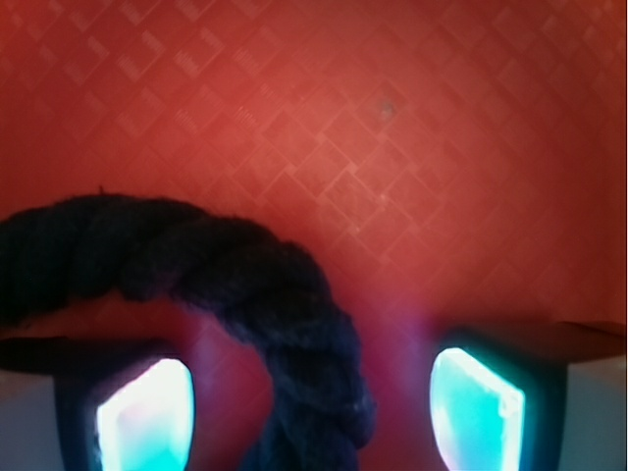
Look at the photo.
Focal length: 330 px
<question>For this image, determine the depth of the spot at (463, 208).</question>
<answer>6.4 cm</answer>
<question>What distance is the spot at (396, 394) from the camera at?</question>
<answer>6.5 cm</answer>
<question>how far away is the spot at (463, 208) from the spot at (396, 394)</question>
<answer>4.0 cm</answer>
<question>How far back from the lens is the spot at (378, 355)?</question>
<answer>6.5 cm</answer>
